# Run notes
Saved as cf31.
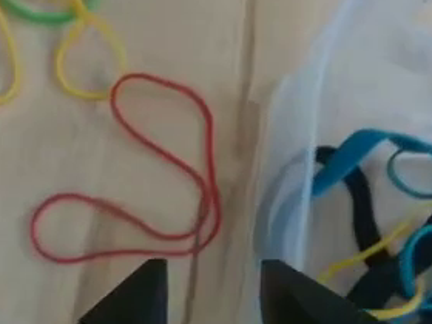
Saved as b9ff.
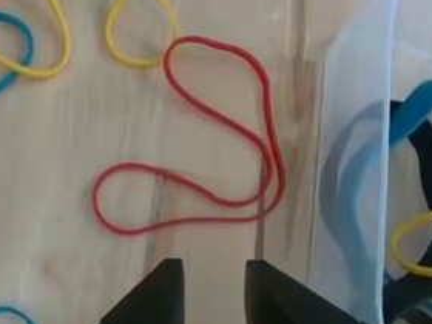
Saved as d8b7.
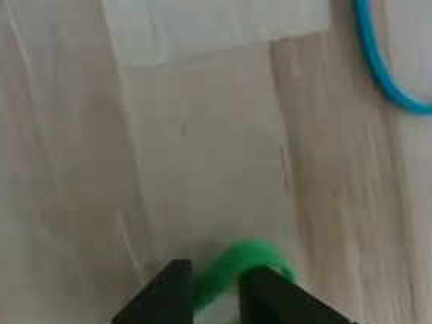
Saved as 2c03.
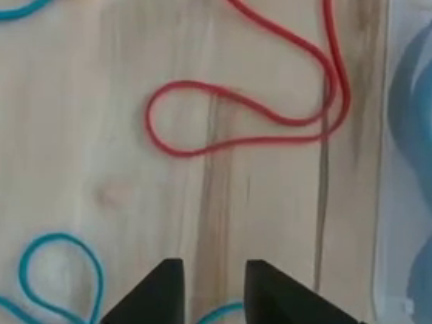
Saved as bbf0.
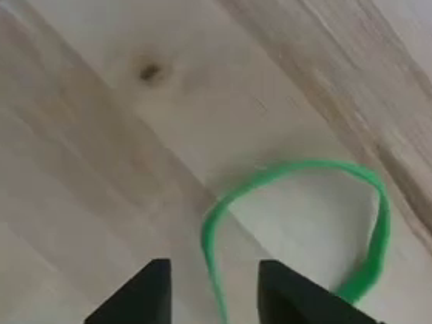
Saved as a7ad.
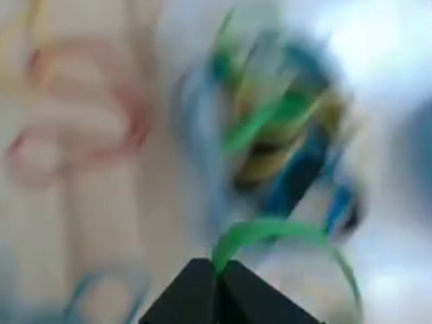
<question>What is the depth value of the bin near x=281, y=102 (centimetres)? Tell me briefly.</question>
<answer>It's 30 cm away.</answer>
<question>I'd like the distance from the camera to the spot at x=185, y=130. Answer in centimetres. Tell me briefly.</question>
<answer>The depth is 29 cm.</answer>
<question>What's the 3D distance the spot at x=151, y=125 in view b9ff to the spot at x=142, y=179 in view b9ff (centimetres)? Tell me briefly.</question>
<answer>Just about 2 cm.</answer>
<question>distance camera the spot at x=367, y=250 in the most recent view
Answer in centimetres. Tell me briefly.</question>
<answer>34 cm, roughly.</answer>
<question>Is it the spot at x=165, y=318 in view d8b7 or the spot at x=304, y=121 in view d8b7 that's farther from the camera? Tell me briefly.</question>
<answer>The spot at x=304, y=121 in view d8b7 is the more distant one.</answer>
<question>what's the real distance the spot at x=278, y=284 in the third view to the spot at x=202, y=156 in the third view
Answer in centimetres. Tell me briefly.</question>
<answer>Straight line: 3 cm.</answer>
